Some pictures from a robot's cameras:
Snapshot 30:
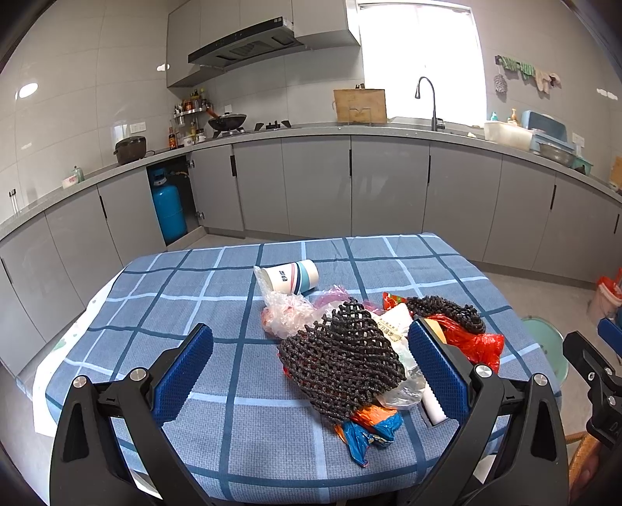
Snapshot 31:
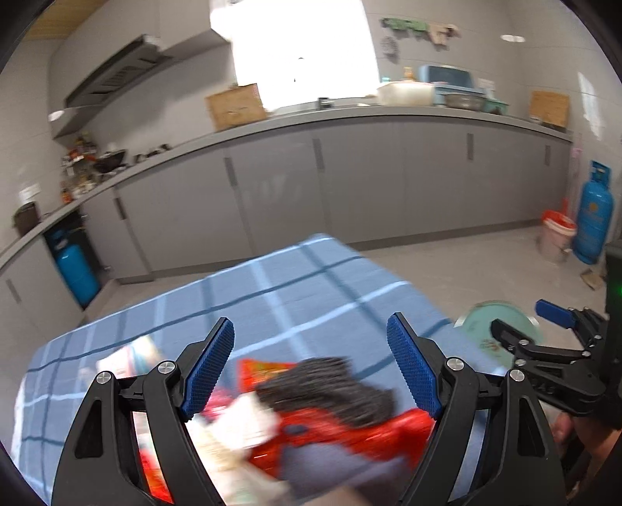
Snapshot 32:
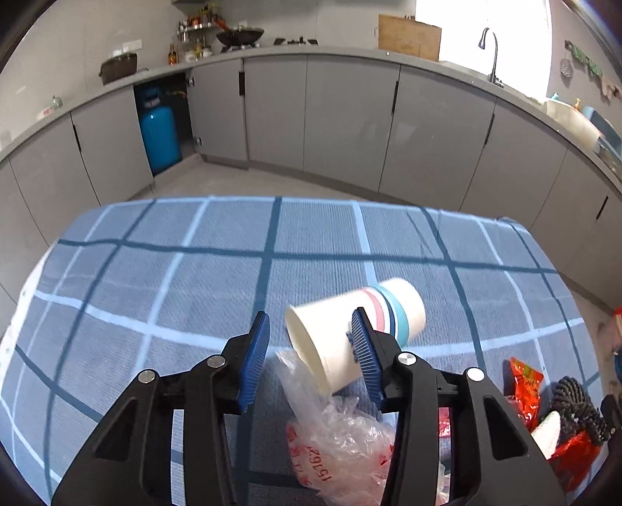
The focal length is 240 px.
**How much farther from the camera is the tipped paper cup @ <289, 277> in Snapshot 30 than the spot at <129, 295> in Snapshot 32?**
0.19 metres

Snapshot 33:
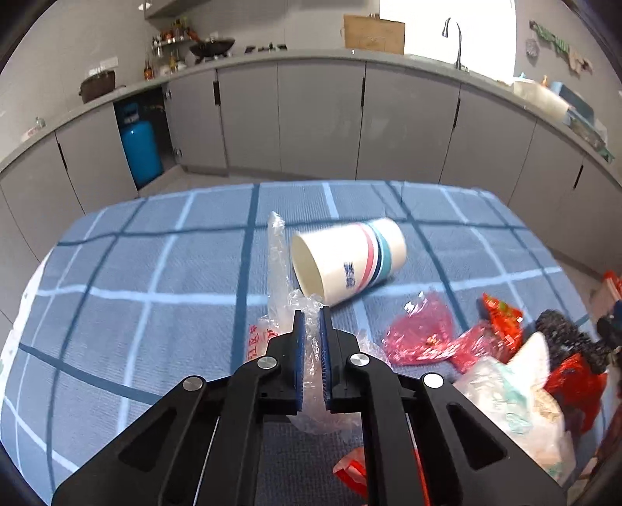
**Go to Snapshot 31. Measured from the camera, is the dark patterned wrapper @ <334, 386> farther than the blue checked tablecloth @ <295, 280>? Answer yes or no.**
no

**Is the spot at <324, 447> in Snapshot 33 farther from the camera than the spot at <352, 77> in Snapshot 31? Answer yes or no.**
no

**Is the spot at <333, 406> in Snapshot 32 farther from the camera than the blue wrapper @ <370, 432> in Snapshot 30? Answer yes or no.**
no

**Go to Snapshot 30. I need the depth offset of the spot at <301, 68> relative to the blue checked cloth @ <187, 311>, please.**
1.11 metres

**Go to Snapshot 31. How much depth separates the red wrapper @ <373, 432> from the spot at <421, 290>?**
0.87 metres

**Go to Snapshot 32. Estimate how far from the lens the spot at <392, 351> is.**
0.08 metres

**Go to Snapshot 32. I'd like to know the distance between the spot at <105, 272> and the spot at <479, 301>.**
0.44 metres

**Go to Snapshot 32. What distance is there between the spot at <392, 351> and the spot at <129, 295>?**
0.26 metres

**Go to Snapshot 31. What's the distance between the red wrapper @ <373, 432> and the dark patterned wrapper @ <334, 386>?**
0.05 metres

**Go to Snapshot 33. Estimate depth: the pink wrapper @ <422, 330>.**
0.17 metres

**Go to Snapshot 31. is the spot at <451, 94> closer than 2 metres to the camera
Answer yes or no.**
yes

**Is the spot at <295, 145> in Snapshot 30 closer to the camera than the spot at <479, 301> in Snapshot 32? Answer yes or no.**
no

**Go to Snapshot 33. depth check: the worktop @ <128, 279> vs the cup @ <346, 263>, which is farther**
the worktop

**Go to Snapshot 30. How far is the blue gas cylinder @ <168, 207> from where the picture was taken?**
1.65 metres

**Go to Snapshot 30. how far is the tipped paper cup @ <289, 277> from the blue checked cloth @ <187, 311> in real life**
0.21 metres

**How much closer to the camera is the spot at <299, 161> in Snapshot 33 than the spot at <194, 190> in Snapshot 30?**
0.55 metres

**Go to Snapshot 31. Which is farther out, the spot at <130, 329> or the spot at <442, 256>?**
the spot at <442, 256>

